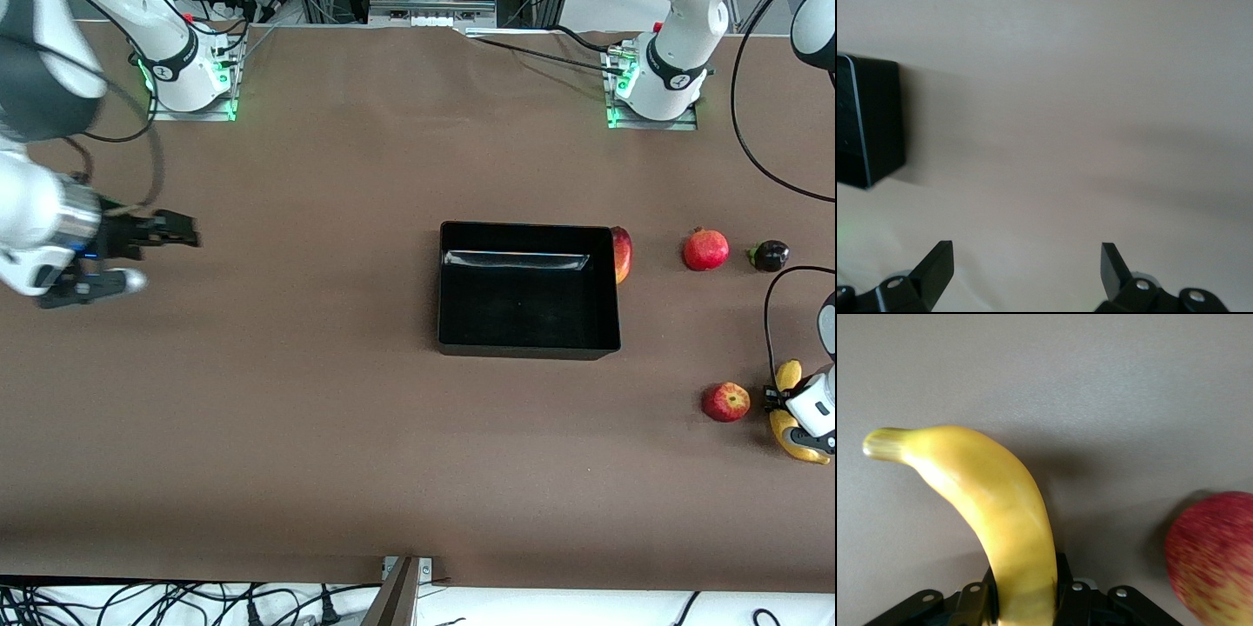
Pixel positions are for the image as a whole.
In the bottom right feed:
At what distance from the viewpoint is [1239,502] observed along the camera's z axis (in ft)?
0.37

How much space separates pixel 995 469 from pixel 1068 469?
52 mm

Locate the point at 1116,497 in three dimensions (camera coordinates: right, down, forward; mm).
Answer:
(41, 15, 149)

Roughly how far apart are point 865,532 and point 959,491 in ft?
0.34

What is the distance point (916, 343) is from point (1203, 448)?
17.4 cm

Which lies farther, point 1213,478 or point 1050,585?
point 1213,478

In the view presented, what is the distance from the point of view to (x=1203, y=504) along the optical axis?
124 mm

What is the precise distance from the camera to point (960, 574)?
0.16 meters

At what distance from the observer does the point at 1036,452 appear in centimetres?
14.8

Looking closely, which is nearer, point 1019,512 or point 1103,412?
point 1019,512

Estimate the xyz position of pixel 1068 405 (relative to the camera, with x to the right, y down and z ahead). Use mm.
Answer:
(12, -38, 143)

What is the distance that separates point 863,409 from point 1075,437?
12.8 centimetres

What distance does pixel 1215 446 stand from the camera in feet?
0.46

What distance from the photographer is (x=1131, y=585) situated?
156mm

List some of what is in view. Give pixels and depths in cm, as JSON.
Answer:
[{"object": "apple", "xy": [1214, 554], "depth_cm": 10.5}, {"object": "banana", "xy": [993, 502], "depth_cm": 10.8}]

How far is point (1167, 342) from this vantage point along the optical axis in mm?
134

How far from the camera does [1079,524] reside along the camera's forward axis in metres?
0.15

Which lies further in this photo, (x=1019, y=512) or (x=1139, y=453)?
(x=1139, y=453)
